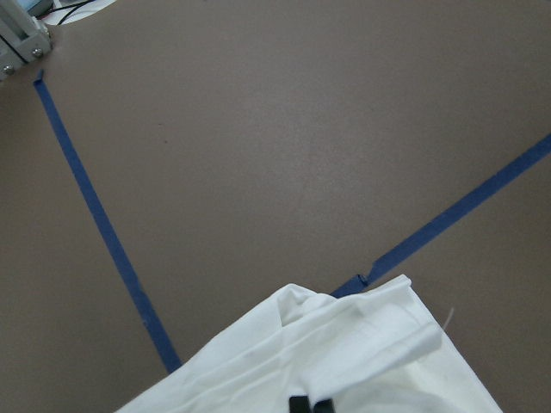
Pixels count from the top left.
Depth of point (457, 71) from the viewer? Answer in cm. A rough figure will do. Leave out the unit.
31

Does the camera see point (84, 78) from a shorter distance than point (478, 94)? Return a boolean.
False

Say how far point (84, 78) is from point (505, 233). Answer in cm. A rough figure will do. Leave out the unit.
39

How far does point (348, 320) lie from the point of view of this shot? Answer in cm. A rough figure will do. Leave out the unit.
22

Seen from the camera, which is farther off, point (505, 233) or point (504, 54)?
point (504, 54)

